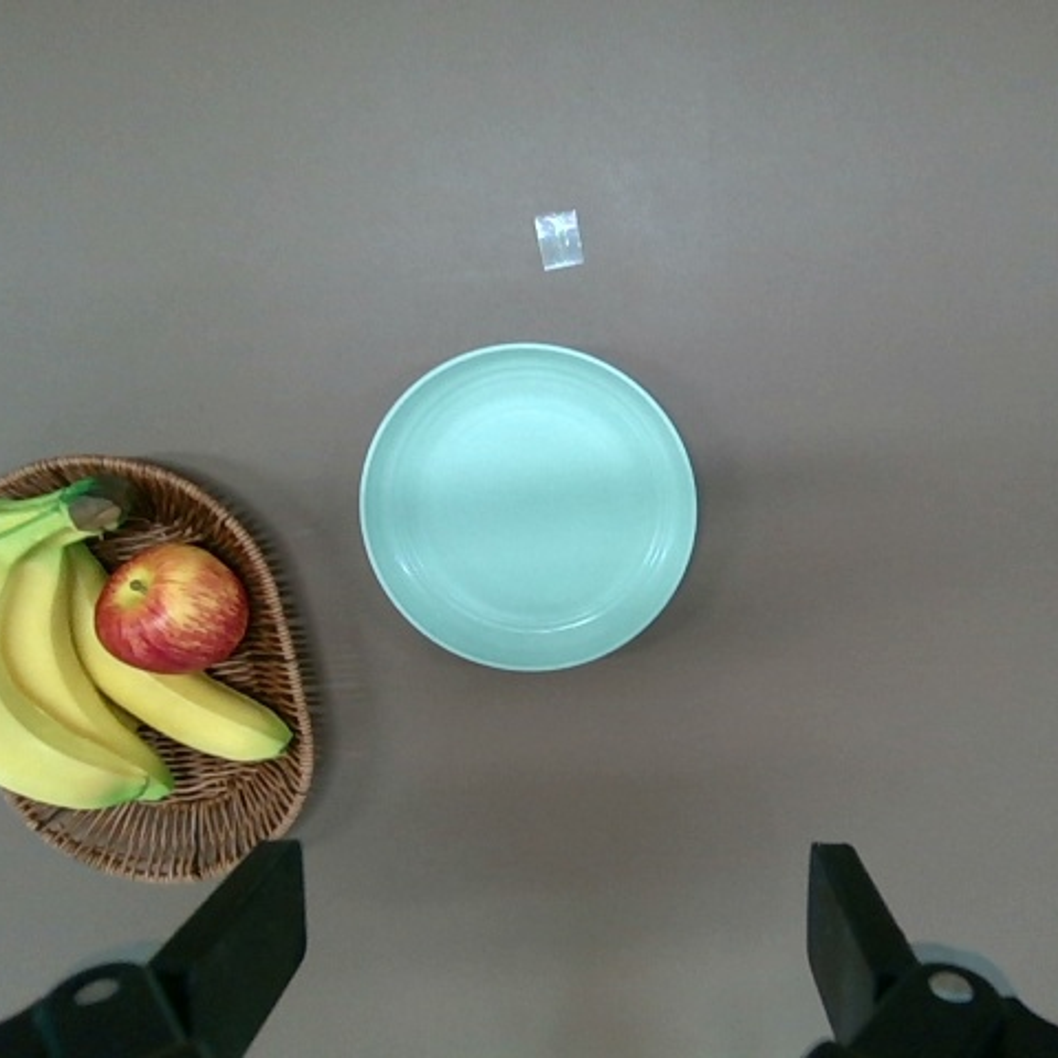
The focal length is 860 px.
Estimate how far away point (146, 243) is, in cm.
48.8
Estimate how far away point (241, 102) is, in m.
0.472
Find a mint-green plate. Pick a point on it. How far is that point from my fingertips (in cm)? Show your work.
Where the fingertips would meet: at (559, 861), depth ≈ 16.4 cm
Mint-green plate: at (530, 508), depth ≈ 52.3 cm
Forward = object depth - fingertip depth = 52.3 - 16.4 = 35.9 cm
Right of the fingertips ≈ -4.0 cm
Down from the fingertips ≈ -8.1 cm
Total distance = √(forward² + right² + down²) = √(35.9² + (-4.0)² + (-8.1)²) = 37.0 cm
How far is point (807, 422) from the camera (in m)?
0.516
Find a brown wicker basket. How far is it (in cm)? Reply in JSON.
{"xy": [225, 805], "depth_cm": 56.2}
